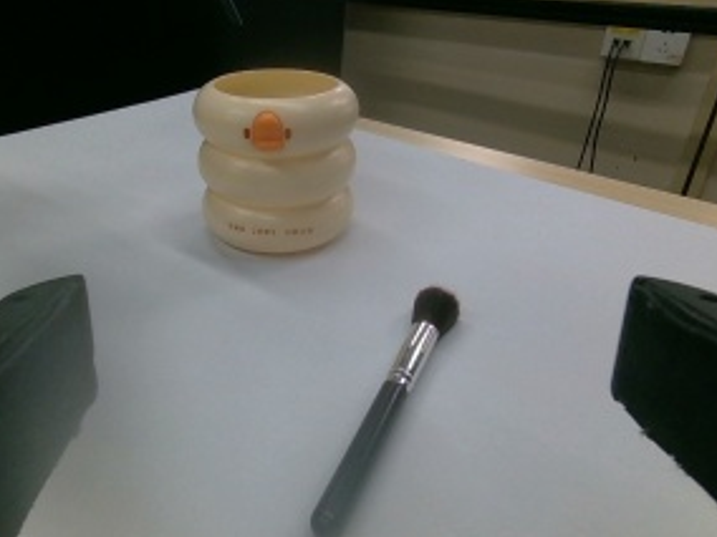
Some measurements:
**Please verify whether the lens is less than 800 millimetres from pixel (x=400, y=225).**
yes

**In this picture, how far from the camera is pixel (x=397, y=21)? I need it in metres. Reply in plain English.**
Relative to the camera, pixel (x=397, y=21) sits at a depth of 1.676 metres.

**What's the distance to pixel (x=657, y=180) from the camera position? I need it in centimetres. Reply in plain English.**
In camera coordinates, pixel (x=657, y=180) has a depth of 146.9 centimetres.

